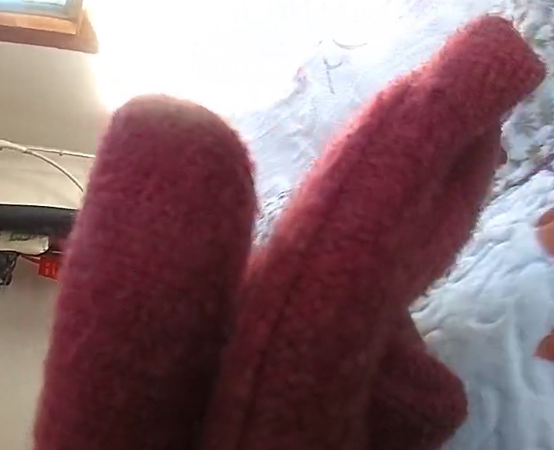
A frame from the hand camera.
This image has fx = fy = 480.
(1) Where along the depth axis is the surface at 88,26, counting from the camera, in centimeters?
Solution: Depth: 211.3 centimeters.
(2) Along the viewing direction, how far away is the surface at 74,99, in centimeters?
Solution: Depth: 257.5 centimeters.
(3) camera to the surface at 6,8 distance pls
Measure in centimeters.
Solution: Somewhere near 200.5 centimeters.
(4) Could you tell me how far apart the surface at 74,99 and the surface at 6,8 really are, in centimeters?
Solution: Somewhere around 72.0 centimeters.
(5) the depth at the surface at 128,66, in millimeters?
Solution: 2321 millimeters, roughly.
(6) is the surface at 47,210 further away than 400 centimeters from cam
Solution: No
